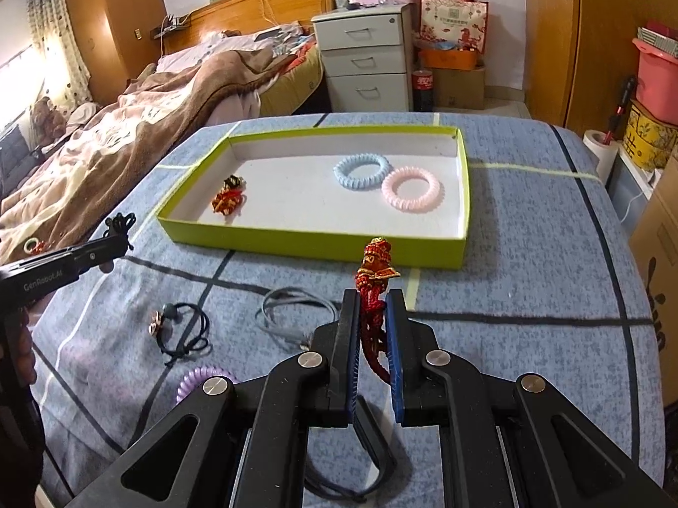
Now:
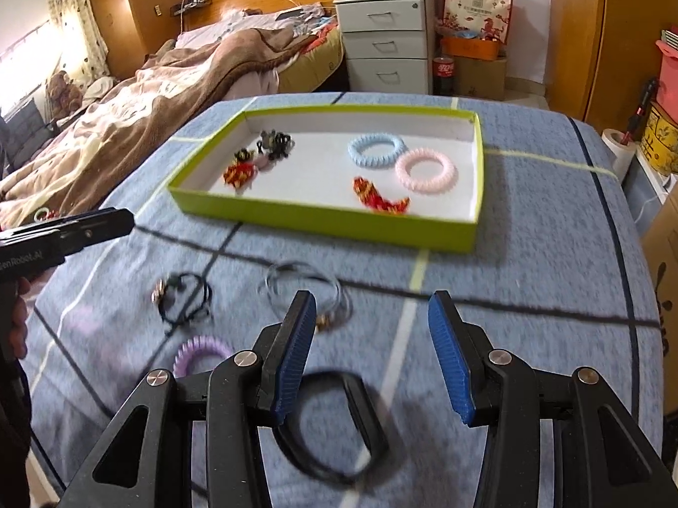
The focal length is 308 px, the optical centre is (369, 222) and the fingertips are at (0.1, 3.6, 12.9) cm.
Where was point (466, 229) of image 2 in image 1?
[455, 245]
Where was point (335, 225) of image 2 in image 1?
[326, 249]
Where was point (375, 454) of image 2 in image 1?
[383, 470]
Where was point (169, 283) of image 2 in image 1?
[165, 313]
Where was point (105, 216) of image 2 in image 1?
[106, 241]
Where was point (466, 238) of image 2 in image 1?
[456, 254]
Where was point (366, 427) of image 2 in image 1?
[372, 444]
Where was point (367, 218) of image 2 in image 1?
[357, 240]
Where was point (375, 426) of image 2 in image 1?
[381, 443]
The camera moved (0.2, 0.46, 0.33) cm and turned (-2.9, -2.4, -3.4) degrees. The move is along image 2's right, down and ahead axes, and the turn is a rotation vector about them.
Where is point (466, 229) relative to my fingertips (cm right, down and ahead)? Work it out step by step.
Match in image 1: (455, 245)
Lens distortion: small
With the camera's turn undone = (455, 245) rotated by (2.9, 2.4, 3.4) degrees = (468, 235)
Parallax in y = 235 - 229 = 6 px, too small to triangulate
Depth by eye ≈ 18.3 cm
Right of the camera = (x - centre x) * depth / focal length = (466 - 369) * 18.3 / 308 = 5.8 cm
Down from the camera = (y - centre y) * depth / focal length = (229 - 222) * 18.3 / 308 = 0.4 cm
Offset = (right, down, depth) - fingertips = (5.8, 0.4, 18.3) - (0.1, 3.6, 12.9) = (5.7, -3.2, 5.4) cm
If I closed now, would that point be between the fingertips? no
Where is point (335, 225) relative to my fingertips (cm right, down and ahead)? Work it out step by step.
Match in image 1: (326, 249)
Lens distortion: small
With the camera's turn undone = (326, 249) rotated by (2.9, 2.4, 3.4) degrees = (338, 231)
Parallax in y = 231 - 225 = 6 px, too small to triangulate
Depth by eye ≈ 21.2 cm
Right of the camera = (x - centre x) * depth / focal length = (335 - 369) * 21.2 / 308 = -2.3 cm
Down from the camera = (y - centre y) * depth / focal length = (225 - 222) * 21.2 / 308 = 0.2 cm
Offset = (right, down, depth) - fingertips = (-2.3, 0.2, 21.2) - (0.1, 3.6, 12.9) = (-2.4, -3.4, 8.3) cm
If I closed now, would that point be between the fingertips? no
